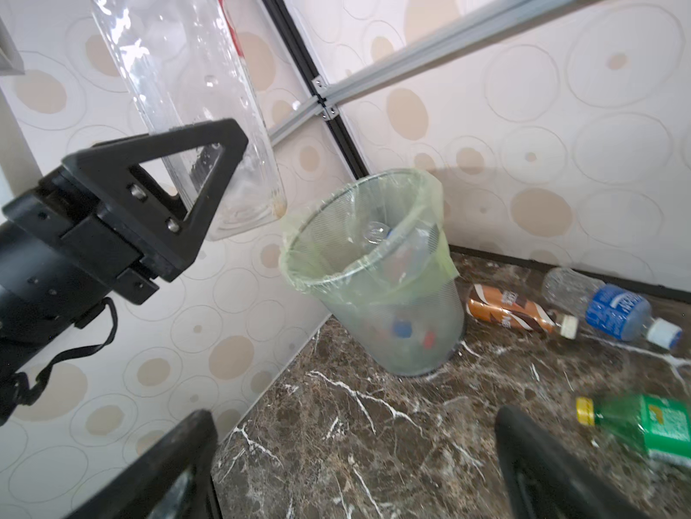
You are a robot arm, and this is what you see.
The distance from the camera to the brown-labelled bottle seen at (511, 309) comes out to forty-eight centimetres.
The distance from the camera to the blue-labelled bottle seen at (614, 309) comes out to thirty-nine centimetres.
The distance from the camera to the green bottle seen at (680, 431) comes out to twenty-eight centimetres.
The distance from the camera to the bin seen at (389, 324) comes out to forty-five centimetres.
The distance from the camera to the spot at (113, 110) comes out to fifty-two centimetres.
The distance from the camera to the spot at (287, 264) comes out to forty-seven centimetres.
